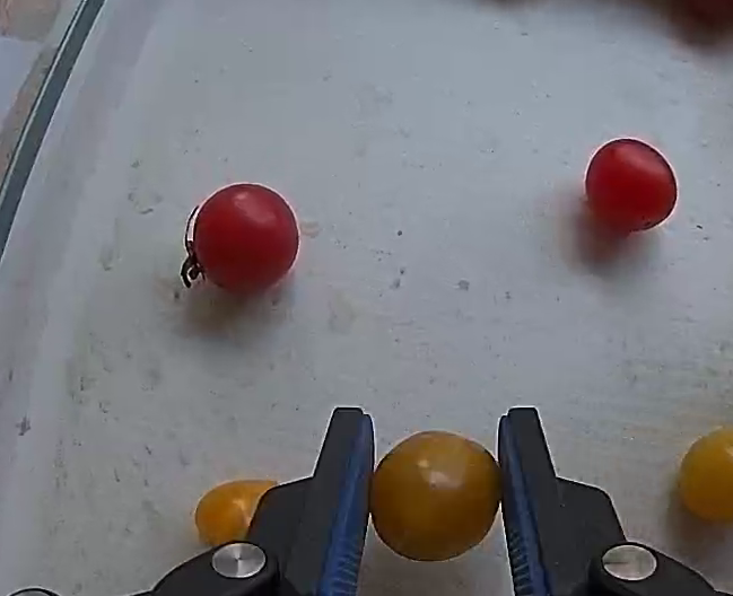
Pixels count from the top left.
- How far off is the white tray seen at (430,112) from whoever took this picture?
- That's 17.0 cm.
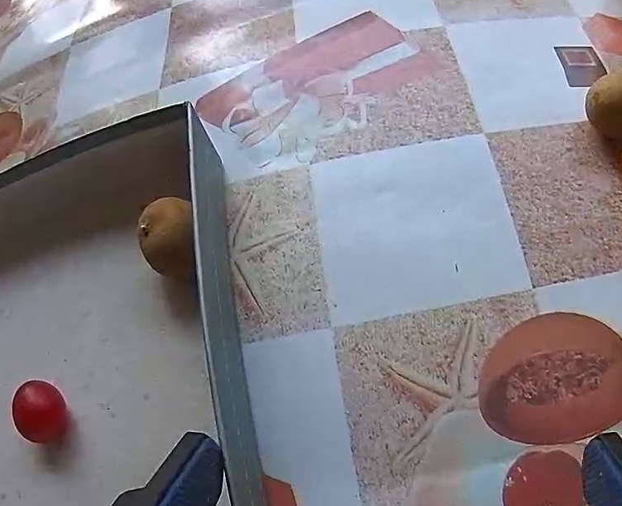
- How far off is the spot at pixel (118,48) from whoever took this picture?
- That's 25.1 cm.
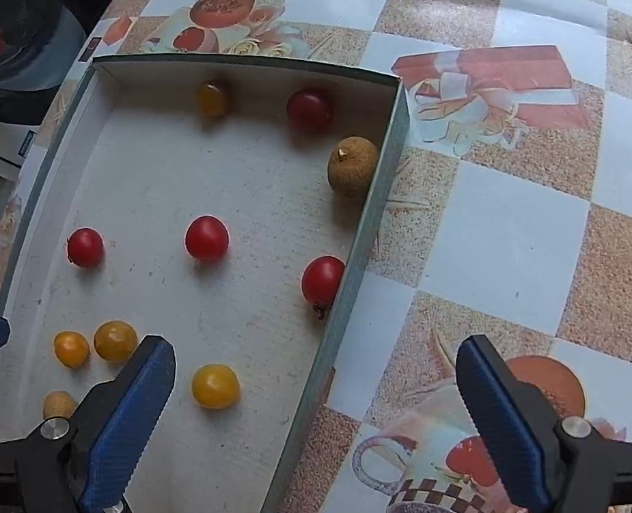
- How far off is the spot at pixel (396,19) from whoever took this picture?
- That's 20.8 cm.
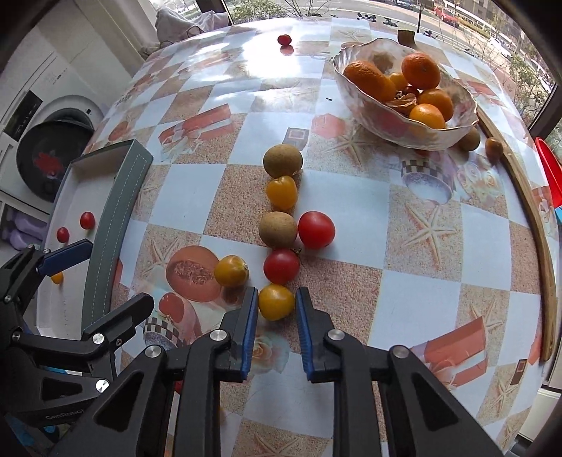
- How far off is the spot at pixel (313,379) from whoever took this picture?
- That's 6.6 cm.
